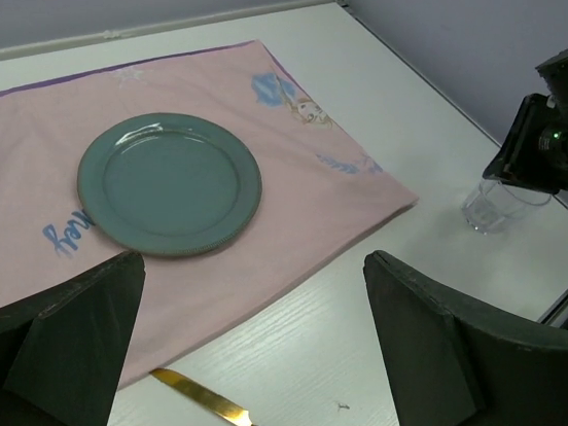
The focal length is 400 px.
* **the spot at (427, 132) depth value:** 69.5 cm
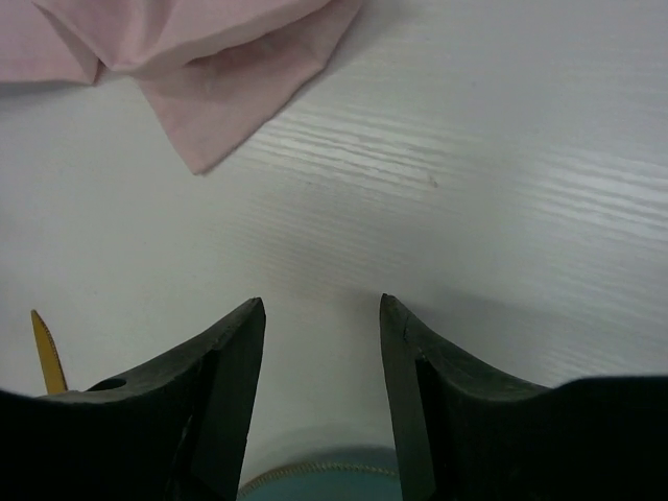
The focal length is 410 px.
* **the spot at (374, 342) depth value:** 18.8 cm
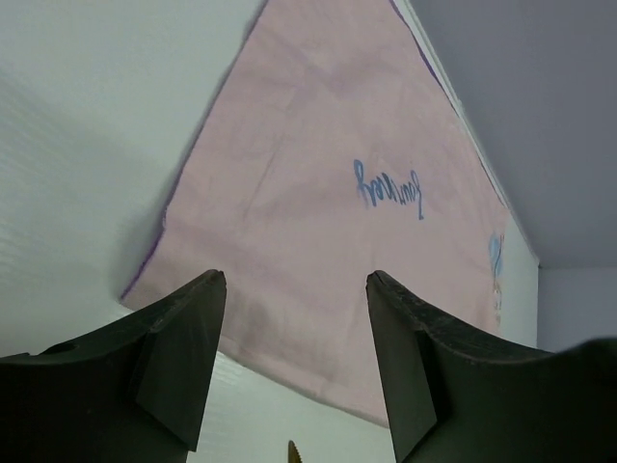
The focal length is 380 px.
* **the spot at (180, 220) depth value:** 20.3 cm
